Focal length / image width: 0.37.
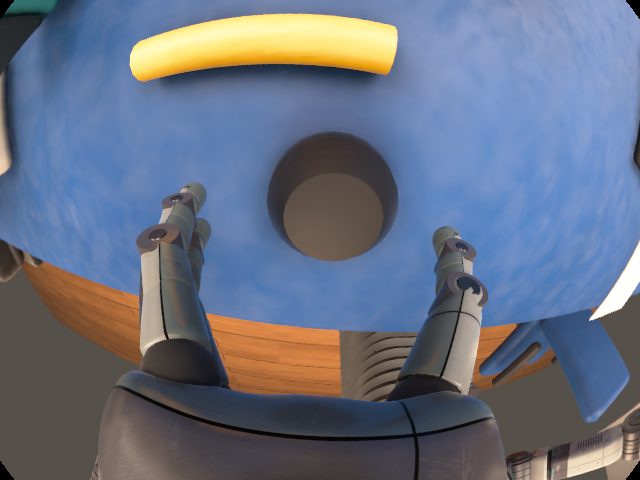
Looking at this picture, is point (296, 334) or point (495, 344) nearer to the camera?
point (296, 334)

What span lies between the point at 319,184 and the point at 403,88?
0.101 m

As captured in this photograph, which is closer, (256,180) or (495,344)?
(256,180)

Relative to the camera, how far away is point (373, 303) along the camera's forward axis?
0.839 feet

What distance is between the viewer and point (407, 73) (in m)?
0.131

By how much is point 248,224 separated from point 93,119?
0.217 meters

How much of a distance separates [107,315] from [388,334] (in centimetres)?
281.8

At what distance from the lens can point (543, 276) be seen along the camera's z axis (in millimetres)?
234

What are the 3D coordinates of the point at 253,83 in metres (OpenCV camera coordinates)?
(-0.048, -0.114, 0.139)

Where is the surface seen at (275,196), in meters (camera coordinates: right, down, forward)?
(-0.028, -0.027, 0.142)

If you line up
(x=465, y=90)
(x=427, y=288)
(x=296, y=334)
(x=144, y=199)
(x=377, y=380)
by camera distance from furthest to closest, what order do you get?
(x=296, y=334)
(x=377, y=380)
(x=427, y=288)
(x=144, y=199)
(x=465, y=90)

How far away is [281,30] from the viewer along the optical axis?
93mm

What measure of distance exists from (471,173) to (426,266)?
104mm

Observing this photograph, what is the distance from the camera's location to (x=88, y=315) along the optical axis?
6.004 ft

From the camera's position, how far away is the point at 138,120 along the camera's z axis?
0.147m

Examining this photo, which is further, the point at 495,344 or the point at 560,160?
the point at 495,344

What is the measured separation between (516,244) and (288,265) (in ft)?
0.860

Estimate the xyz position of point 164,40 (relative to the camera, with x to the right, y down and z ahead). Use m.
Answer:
(-0.103, -0.132, 0.089)

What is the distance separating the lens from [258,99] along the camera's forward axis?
0.146 m

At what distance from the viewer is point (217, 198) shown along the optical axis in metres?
0.191

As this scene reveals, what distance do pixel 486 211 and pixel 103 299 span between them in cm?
274.0

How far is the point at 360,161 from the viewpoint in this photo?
128mm

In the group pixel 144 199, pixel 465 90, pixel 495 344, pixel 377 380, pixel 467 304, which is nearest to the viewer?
pixel 467 304
